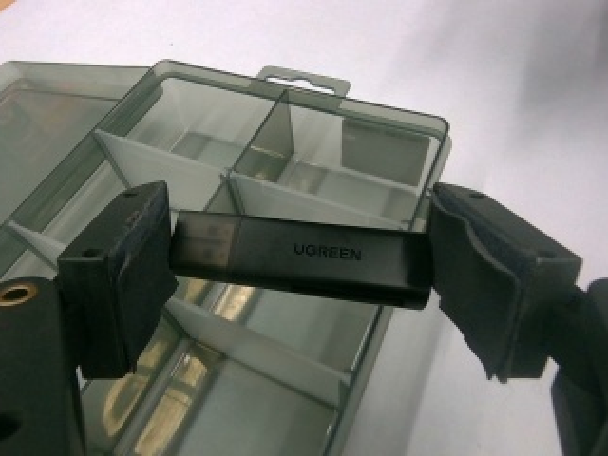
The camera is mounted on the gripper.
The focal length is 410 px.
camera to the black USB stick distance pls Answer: The black USB stick sits 9.1 cm from the camera.
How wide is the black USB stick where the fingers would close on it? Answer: The true width of the black USB stick is 1.6 cm.
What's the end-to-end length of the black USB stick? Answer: Measured along its longest side, the black USB stick is about 6.0 cm.
